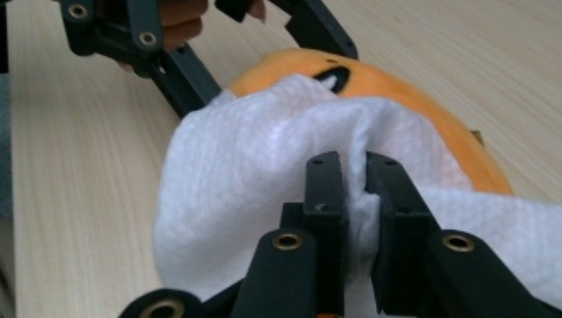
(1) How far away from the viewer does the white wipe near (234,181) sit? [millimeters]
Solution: 97
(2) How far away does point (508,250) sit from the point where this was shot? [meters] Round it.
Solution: 0.09
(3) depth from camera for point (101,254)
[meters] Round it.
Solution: 0.20
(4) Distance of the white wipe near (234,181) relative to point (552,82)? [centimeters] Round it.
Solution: 33
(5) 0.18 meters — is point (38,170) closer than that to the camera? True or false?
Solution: False.
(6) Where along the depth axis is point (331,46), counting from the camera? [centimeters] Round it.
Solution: 17
